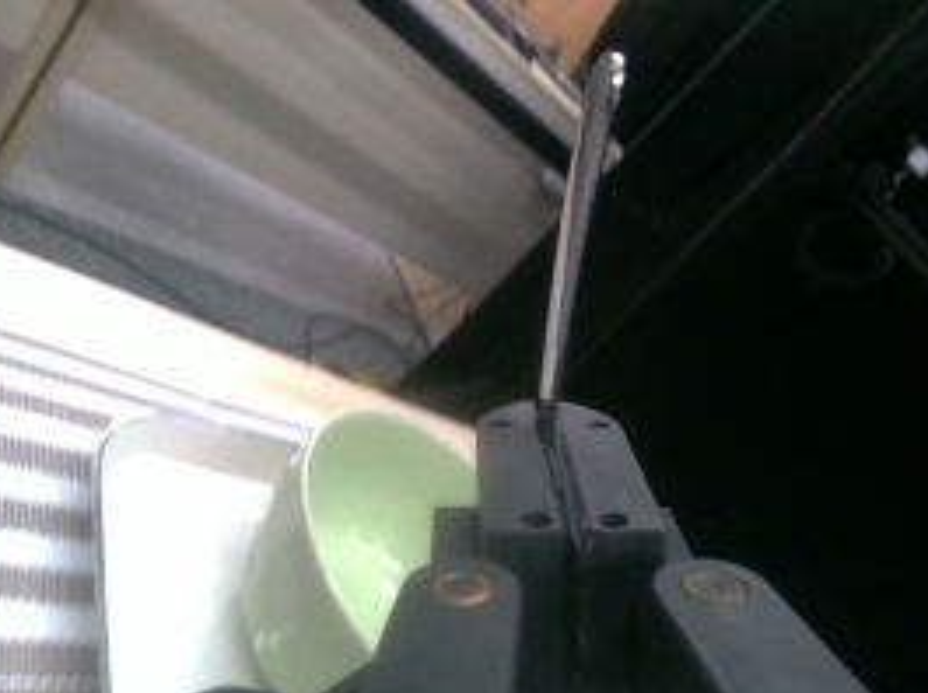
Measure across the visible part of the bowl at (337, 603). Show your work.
Real size ≈ 10.4 cm
Opposite edges: (260, 664), (423, 423)
Apparent size = √((423 − 260)² + (664 − 423)²) = 291 px
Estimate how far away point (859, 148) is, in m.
1.331
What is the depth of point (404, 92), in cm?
145.9
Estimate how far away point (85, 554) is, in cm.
23.2
